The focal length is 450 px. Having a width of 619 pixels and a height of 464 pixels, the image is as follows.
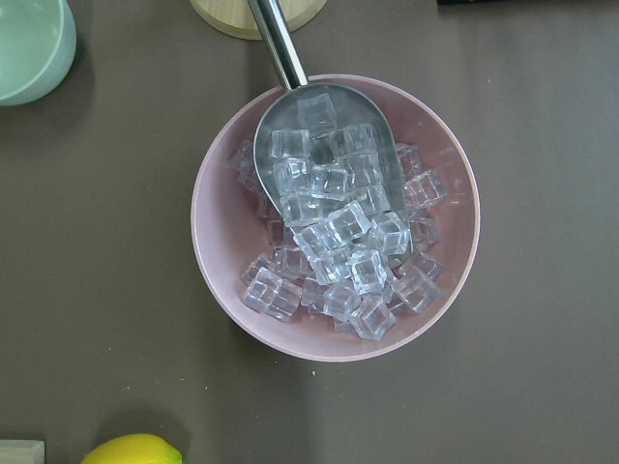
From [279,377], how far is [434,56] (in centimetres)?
32.3

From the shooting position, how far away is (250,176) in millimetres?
357

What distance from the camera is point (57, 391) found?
0.414 metres

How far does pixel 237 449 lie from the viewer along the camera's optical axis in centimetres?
39.9

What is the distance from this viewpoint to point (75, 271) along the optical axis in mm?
420

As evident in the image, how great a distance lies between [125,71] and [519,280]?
41.2 centimetres

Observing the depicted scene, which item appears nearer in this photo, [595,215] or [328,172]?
[328,172]

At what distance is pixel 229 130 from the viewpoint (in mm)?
319

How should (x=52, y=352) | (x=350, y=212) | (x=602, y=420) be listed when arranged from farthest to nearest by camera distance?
(x=52, y=352)
(x=602, y=420)
(x=350, y=212)

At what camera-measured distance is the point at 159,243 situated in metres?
0.416

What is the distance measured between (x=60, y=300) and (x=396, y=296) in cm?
31.2

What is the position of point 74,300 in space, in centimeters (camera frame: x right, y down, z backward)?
(-22.1, 6.5, -41.8)

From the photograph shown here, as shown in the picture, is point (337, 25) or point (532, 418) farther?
point (337, 25)

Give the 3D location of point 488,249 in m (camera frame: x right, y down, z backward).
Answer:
(0.157, 0.017, -0.393)

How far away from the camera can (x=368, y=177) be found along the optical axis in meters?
0.317

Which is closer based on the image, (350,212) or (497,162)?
(350,212)

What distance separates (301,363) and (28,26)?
41.3 centimetres

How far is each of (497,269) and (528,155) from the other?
0.105m

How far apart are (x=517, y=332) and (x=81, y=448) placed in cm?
40.6

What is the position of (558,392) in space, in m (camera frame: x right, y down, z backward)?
(0.212, 0.139, -0.382)

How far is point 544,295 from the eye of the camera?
388 millimetres

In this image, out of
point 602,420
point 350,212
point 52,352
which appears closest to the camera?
point 350,212

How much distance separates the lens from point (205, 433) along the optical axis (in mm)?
402
